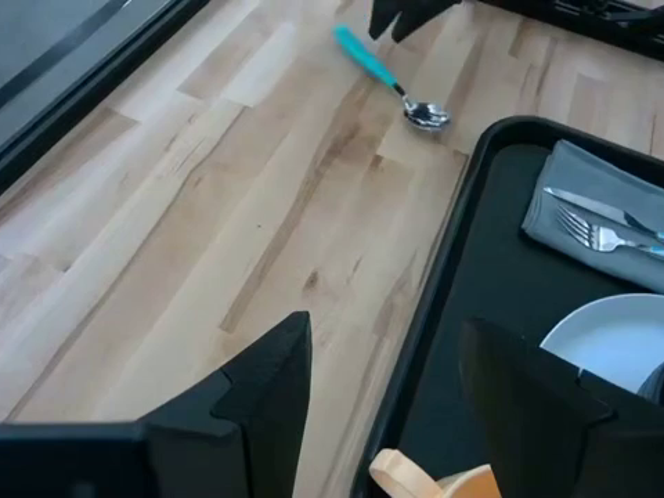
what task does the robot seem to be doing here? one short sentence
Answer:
It seems to be setting out tableware on a tray.
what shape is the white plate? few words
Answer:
round
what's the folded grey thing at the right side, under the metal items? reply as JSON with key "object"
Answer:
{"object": "napkin"}
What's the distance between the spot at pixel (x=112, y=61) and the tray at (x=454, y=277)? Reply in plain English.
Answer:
Straight line: 40.9 cm.
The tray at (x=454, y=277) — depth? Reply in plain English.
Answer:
Around 38.4 cm.
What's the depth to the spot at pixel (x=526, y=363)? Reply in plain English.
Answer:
7.6 cm, roughly.
